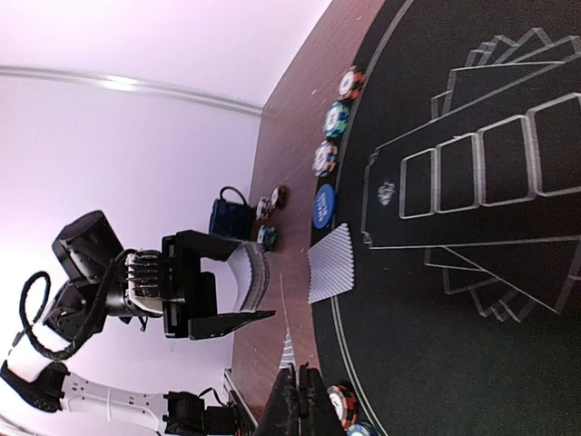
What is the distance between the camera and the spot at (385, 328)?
Around 8.0 in.
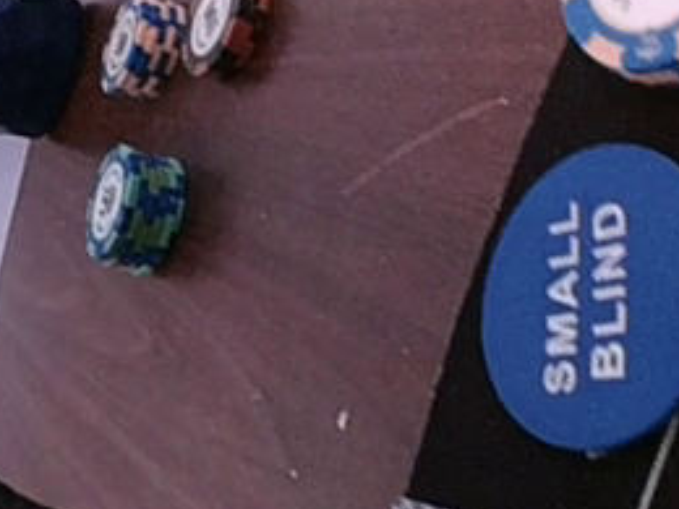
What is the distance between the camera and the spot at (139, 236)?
Around 11.1 in.
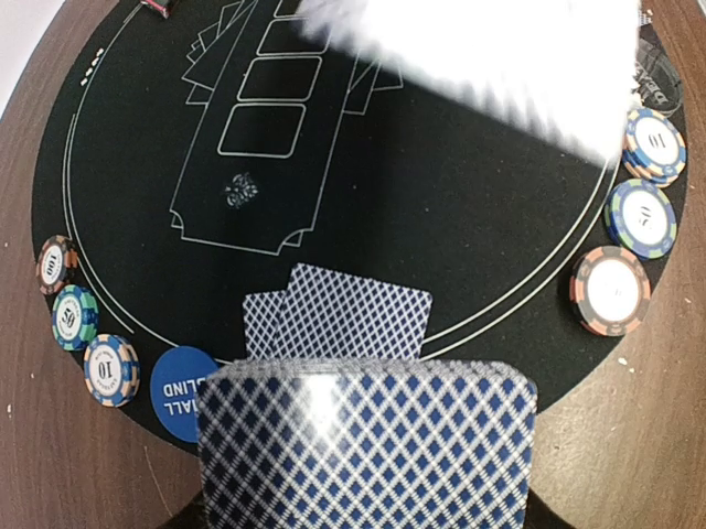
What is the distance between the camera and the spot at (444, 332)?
Around 6.0 in.
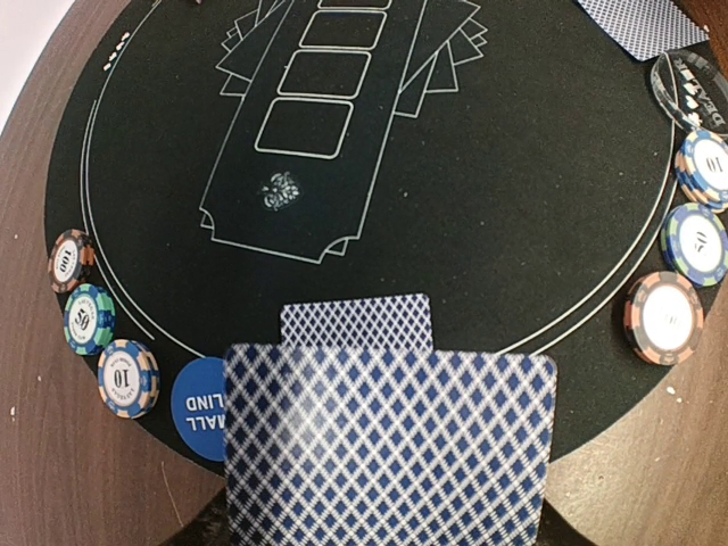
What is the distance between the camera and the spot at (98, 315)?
Around 6.7 in.
